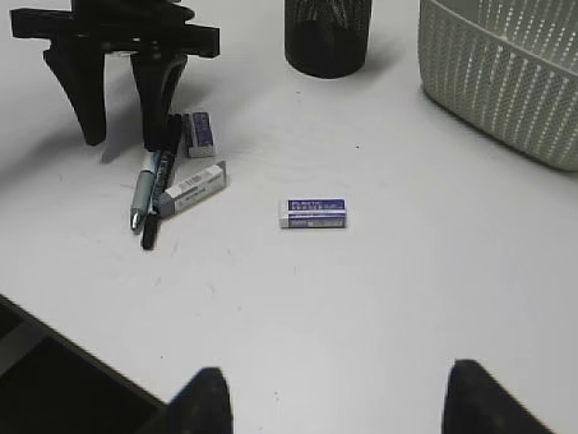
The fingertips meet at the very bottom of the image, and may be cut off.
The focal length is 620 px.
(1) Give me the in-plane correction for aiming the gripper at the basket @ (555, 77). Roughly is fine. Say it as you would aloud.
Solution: One hundred fifty-seven millimetres right / twenty-two millimetres up.
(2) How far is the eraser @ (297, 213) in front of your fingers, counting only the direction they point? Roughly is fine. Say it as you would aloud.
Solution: Three hundred twenty-five millimetres.
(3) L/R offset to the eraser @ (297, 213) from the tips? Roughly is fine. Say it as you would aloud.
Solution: Twenty-five millimetres left.
